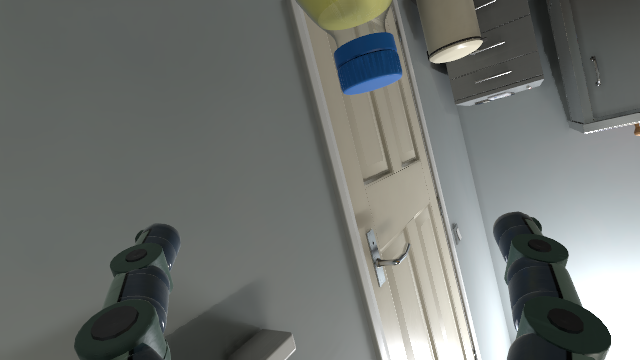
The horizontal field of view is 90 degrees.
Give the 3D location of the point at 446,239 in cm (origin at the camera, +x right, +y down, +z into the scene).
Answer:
(58.1, 27.3, 146.6)

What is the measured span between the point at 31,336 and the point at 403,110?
1249 mm

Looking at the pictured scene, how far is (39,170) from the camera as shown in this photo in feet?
1.02

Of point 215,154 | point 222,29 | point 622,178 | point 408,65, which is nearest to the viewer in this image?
point 215,154

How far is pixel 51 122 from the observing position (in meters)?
0.33

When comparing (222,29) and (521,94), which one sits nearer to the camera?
(222,29)

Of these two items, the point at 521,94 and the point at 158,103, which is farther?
the point at 521,94

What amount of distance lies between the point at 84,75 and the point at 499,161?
2404 mm

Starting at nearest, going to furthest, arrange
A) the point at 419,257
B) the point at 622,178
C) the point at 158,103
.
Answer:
the point at 158,103 → the point at 419,257 → the point at 622,178

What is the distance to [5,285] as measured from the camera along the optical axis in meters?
0.28

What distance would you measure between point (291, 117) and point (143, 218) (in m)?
0.36

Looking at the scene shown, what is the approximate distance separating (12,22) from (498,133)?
7.978 feet

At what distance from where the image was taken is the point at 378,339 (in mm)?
763

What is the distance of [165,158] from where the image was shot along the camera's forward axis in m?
0.42

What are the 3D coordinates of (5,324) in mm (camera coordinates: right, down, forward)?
(-270, 124, 274)

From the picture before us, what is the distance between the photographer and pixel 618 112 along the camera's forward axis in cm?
145.7

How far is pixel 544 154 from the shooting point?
2080 millimetres

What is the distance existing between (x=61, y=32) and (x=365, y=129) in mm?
745

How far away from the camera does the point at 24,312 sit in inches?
11.21

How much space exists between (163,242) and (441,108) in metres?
1.99

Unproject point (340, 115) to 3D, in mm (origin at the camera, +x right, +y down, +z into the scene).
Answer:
(54, -170, 840)

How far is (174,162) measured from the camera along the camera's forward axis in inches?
16.87

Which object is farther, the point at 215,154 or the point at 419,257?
the point at 419,257
